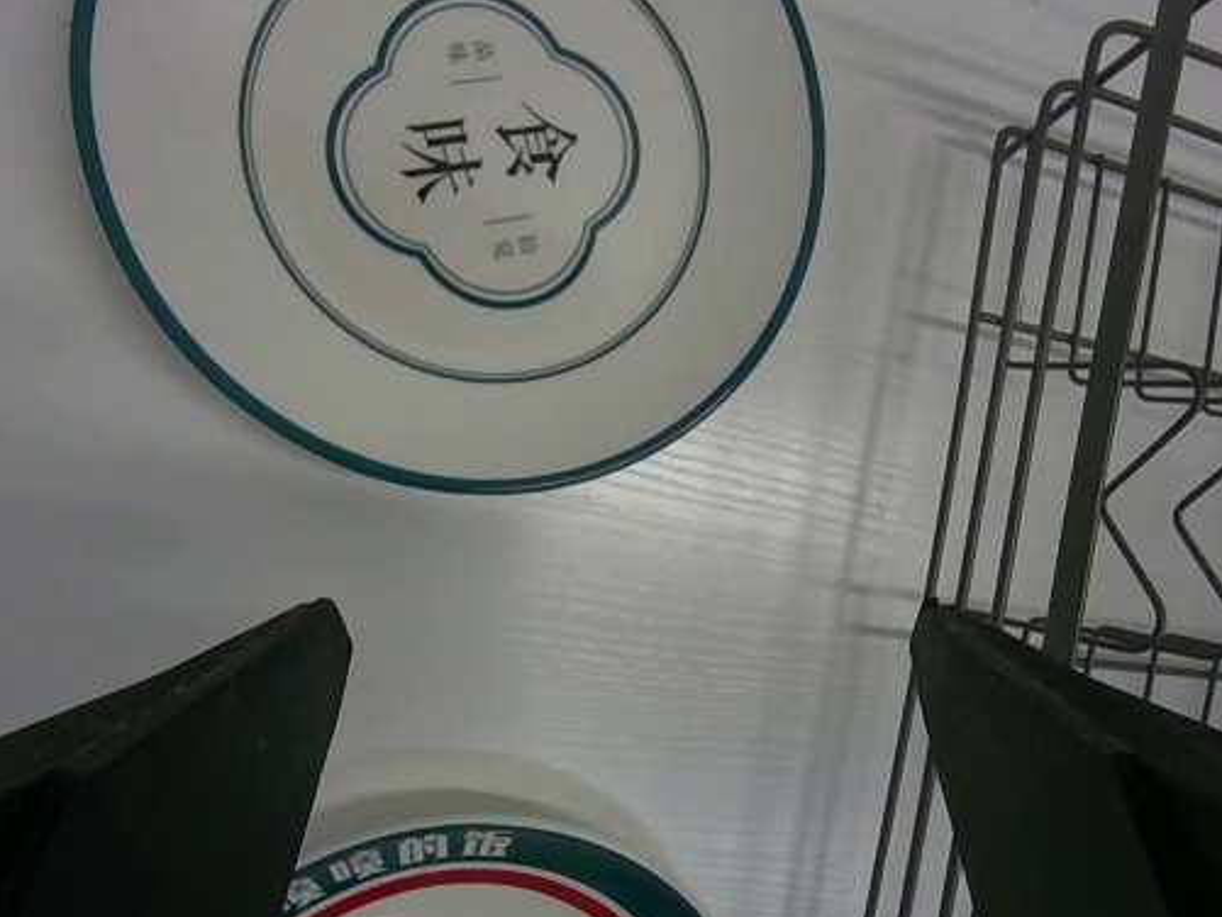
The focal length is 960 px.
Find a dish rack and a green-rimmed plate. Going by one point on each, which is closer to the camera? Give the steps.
Dish rack: pixel (1198, 281), depth ≈ 36.2 cm
Green-rimmed plate: pixel (459, 184), depth ≈ 27.2 cm
Compare the depths: 27.2 < 36.2
Answer: green-rimmed plate
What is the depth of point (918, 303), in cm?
32.4
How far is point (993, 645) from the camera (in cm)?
11.8
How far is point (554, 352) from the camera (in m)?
0.282
